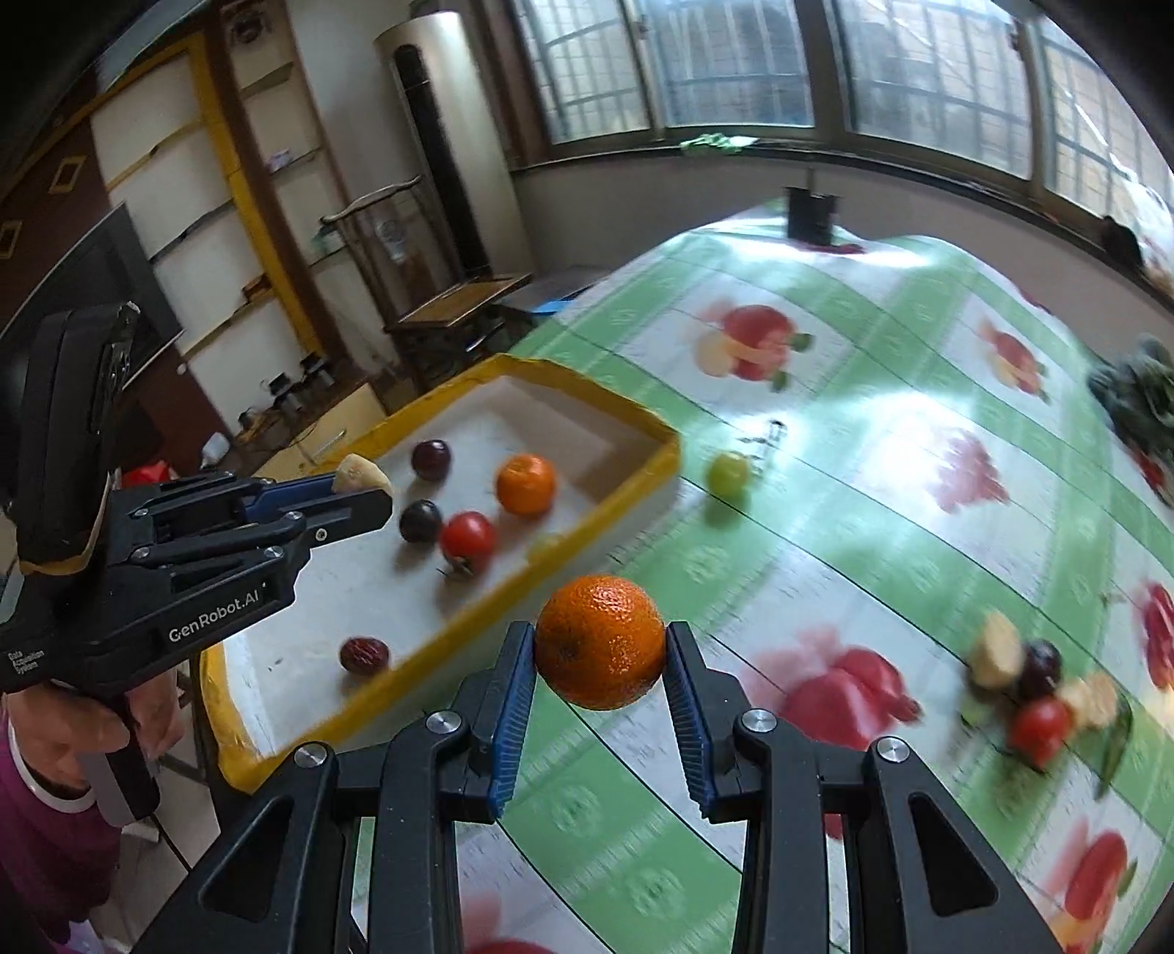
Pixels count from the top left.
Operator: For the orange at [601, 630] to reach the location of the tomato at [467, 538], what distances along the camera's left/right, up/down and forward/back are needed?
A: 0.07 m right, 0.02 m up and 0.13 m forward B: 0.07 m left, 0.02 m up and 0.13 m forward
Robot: B
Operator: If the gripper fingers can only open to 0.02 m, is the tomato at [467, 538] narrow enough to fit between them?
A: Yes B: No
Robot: B
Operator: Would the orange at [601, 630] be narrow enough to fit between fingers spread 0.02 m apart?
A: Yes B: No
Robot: B
